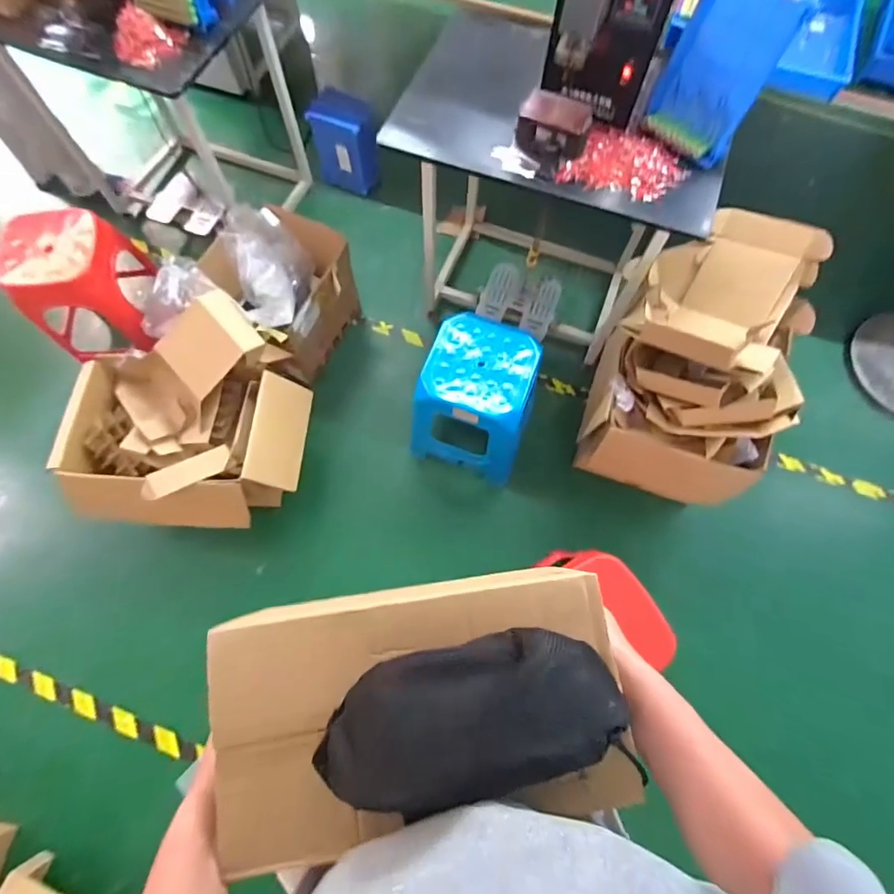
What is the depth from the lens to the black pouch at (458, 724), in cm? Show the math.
Edge pixels: (311, 759), (628, 707)
Physical span across the line of sight ≈ 29.8 cm
Span in pixels = √((628 − 311)² + (759 − 707)²) = 321 px
Focal length ≈ 470 px
Distance from the camera = focal length × physical span / span in pixels = 470 × 29.8 / 321 = 43.6 cm
